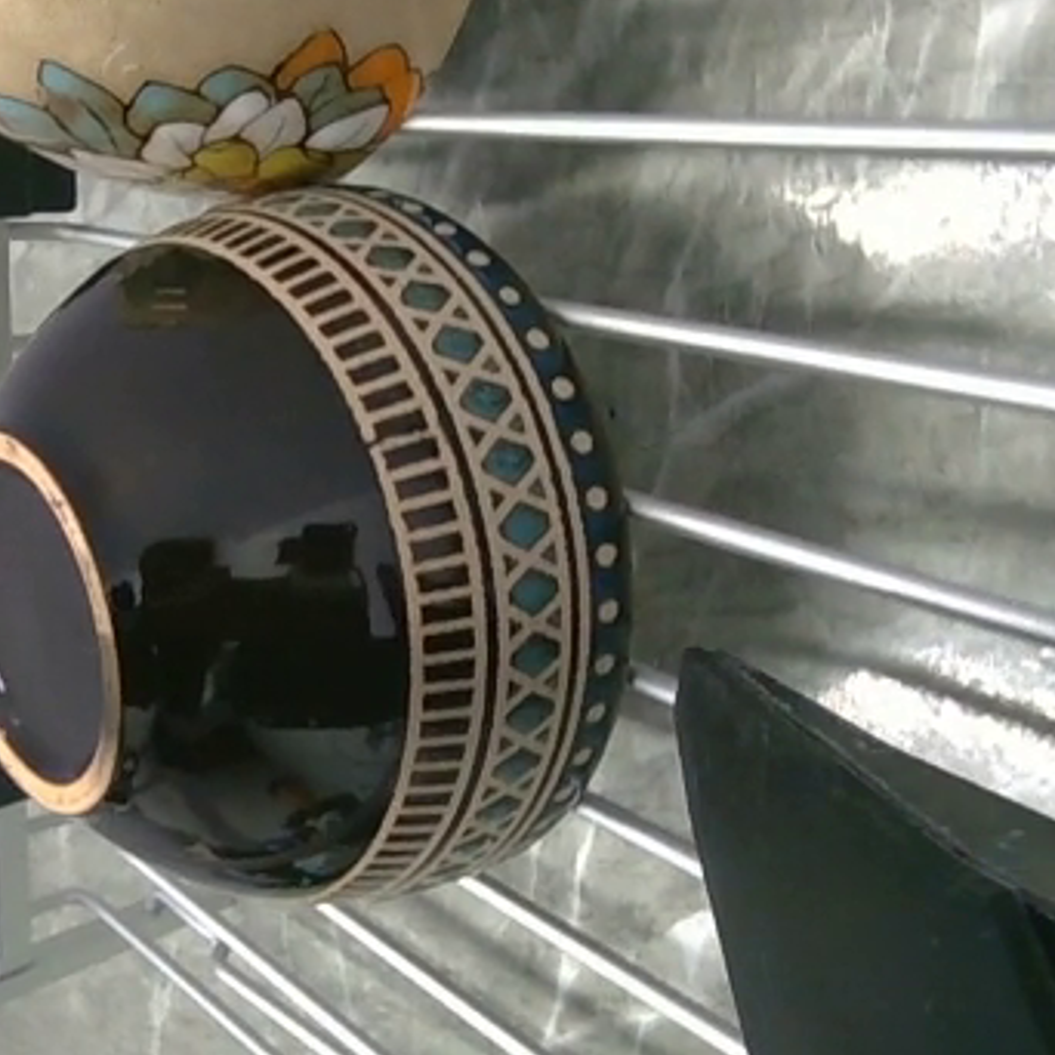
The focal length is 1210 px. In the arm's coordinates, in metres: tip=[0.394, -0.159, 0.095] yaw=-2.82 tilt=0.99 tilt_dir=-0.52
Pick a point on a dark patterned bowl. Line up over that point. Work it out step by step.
Dark patterned bowl: pixel (282, 535)
Spot straight below the gripper: (330, 669)
Error right in the picture ≈ -0.002 m
Error up in the picture ≈ 0.017 m
Picture right, in the arm's axes = (cos(yaw), sin(yaw)) = (cos(-2.82), sin(-2.82)) = (-0.949, -0.316)
Picture up, in the arm's axes = (-sin(yaw), cos(yaw)) = (0.316, -0.949)
Move = error right × picture right + error up × picture up = -0.002 × (-0.949, -0.316) + 0.017 × (0.316, -0.949) = (0.007, -0.016) m
New position = tip + move = (0.394, -0.159) + (0.007, -0.016) = (0.401, -0.175) m
Distance to move = √(0.007² + (-0.016)²) = 0.017 m
Lined up to begin with (within 0.02 m)? 0.017 < 0.02, so yes
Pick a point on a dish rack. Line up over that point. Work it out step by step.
Dish rack: pixel (316, 1050)
Spot straight below the gripper: (330, 669)
Error right in the picture ≈ -0.110 m
Error up in the picture ≈ -0.155 m
Picture right, in the arm's axes = (cos(yaw), sin(yaw)) = (cos(-2.82), sin(-2.82)) = (-0.949, -0.316)
Picture up, in the arm's axes = (-sin(yaw), cos(yaw)) = (0.316, -0.949)
Move = error right × picture right + error up × picture up = -0.110 × (-0.949, -0.316) + (-0.155) × (0.316, -0.949) = (0.055, 0.182) m
New position = tip + move = (0.394, -0.159) + (0.055, 0.182) = (0.449, 0.023) m
Distance to move = √(0.055² + 0.182²) = 0.190 m
Lined up to begin with (within 0.02 m)? 0.190 ≥ 0.02, so no
